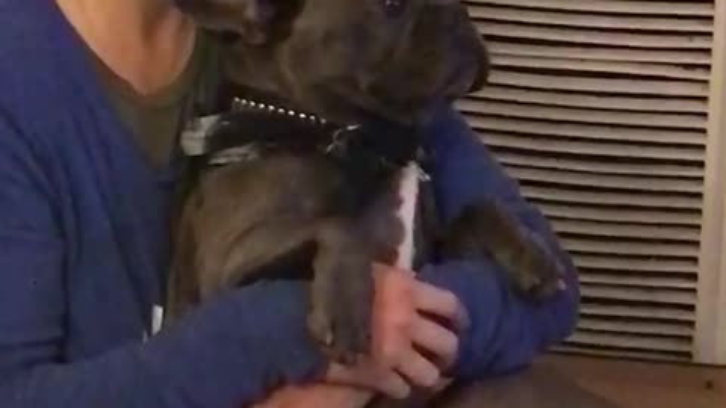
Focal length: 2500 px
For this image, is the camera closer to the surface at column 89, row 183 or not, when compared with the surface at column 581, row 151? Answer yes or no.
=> Yes.
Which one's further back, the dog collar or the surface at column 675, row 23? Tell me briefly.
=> the surface at column 675, row 23
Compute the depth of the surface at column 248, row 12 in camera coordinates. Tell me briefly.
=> Roughly 2.32 m from the viewpoint.
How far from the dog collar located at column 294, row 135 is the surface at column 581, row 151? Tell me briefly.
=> Roughly 0.92 m in a straight line.
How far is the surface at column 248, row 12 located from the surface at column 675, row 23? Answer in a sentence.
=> The distance is about 0.95 m.
